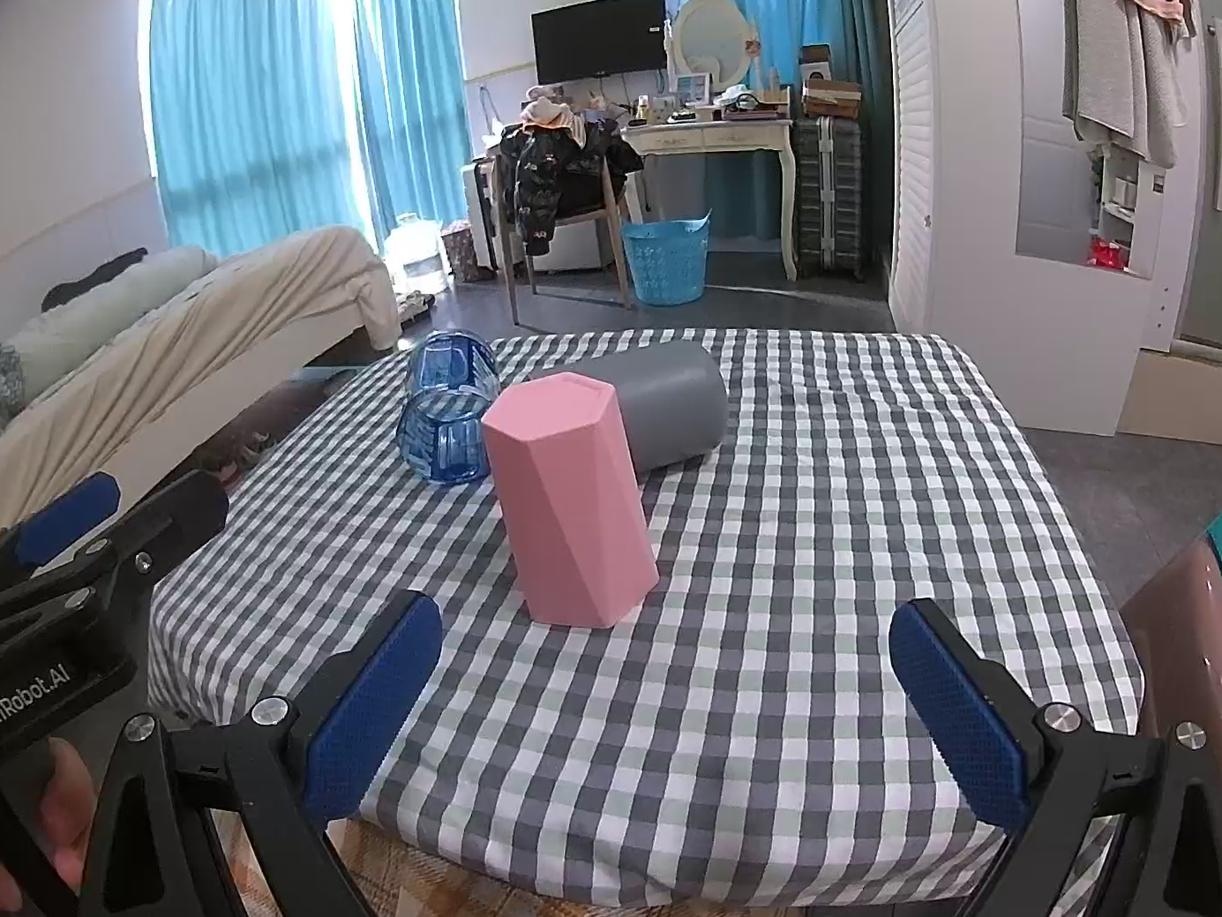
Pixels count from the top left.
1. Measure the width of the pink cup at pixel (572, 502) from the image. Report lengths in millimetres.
Approx. 55 millimetres.
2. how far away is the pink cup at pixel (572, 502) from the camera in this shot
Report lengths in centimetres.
Approx. 20 centimetres.
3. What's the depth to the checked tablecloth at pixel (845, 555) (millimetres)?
Approx. 249 millimetres.
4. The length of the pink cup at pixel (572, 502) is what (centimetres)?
Approx. 11 centimetres.
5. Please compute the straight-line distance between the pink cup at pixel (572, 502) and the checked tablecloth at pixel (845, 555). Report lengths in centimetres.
Approx. 14 centimetres.
